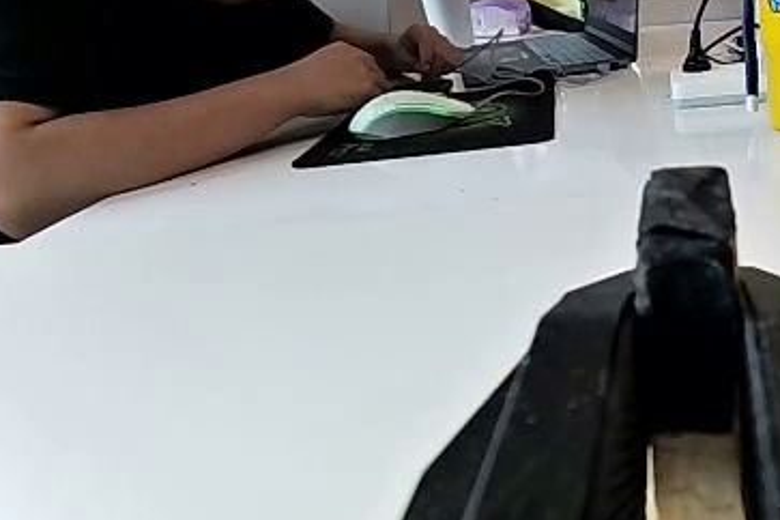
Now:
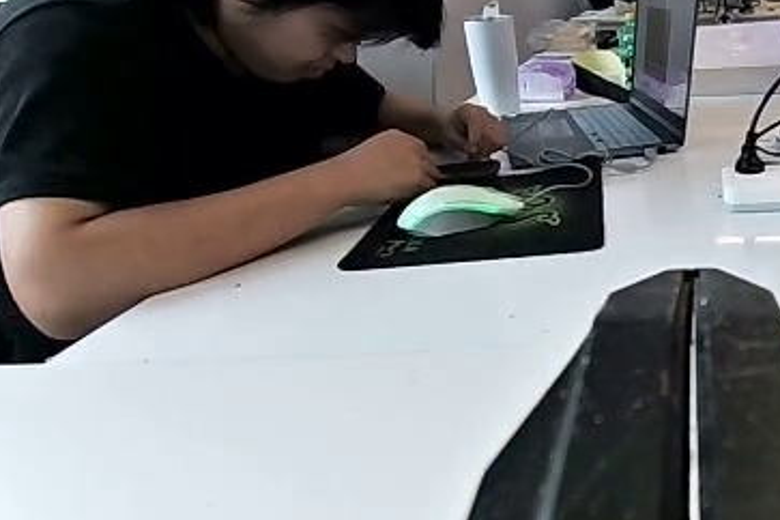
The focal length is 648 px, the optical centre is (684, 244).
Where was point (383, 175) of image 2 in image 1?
[332, 83]
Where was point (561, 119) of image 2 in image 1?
[516, 46]
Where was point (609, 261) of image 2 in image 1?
[560, 149]
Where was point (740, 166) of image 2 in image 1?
[687, 65]
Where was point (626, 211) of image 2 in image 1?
[578, 114]
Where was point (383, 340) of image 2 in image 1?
[336, 213]
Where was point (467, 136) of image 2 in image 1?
[418, 55]
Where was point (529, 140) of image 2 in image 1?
[482, 61]
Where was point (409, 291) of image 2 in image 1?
[361, 178]
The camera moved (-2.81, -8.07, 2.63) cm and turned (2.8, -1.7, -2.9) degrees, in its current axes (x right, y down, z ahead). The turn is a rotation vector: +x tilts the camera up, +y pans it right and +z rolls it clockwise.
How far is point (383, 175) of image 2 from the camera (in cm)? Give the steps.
Same point in image 1: (332, 83)
Lens distortion: small
Without the rotation = (332, 83) rotated by (-2.8, 1.7, 2.9) degrees = (368, 102)
Disparity in y = 102 − 175 = -73 px
Pixels from centre = 102 − 244 = -142 px
Depth = (focal length × move down − pixels from centre × move ahead) / disparity = (648 × (-8.07) − (-142) × 2.63) / (-73) = (-5229.36 − (-373.46)) / (-73) = -4855.9 / (-73) = 66.5 cm
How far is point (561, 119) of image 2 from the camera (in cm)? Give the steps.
Same point in image 1: (516, 46)
Lens distortion: small
Without the rotation = (516, 46) rotated by (-2.8, 1.7, 2.9) degrees = (548, 74)
Disparity in y = 74 − 119 = -45 px
Pixels from centre = 74 − 244 = -170 px
Depth = (focal length × move down − pixels from centre × move ahead) / disparity = (648 × (-8.07) − (-170) × 2.63) / (-45) = (-5229.36 − (-447.1)) / (-45) = -4782.26 / (-45) = 106.3 cm
